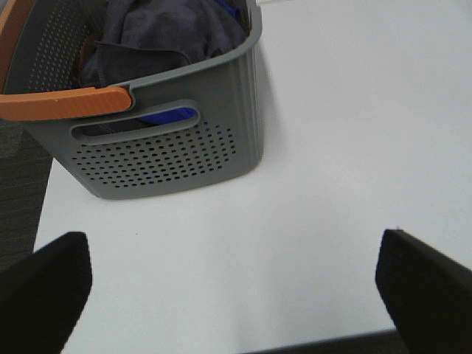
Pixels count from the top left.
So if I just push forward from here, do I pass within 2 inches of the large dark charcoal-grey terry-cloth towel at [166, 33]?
no
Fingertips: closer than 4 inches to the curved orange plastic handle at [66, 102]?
no
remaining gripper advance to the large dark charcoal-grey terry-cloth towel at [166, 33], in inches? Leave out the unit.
16.5
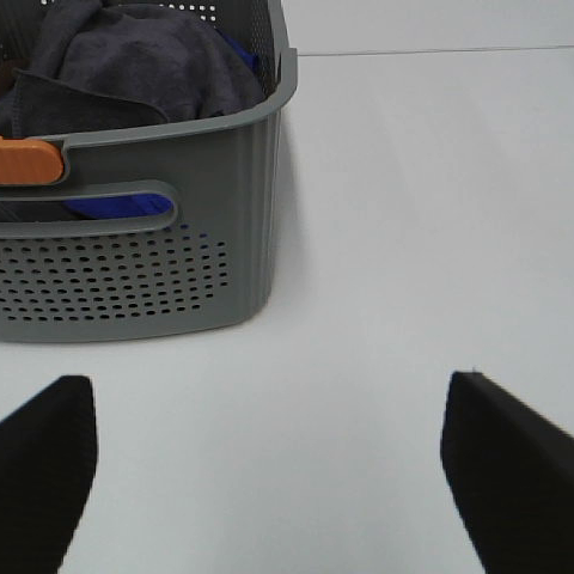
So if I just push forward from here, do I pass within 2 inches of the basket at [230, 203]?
yes
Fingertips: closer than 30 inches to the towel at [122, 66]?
yes
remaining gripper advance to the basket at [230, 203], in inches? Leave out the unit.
8.6
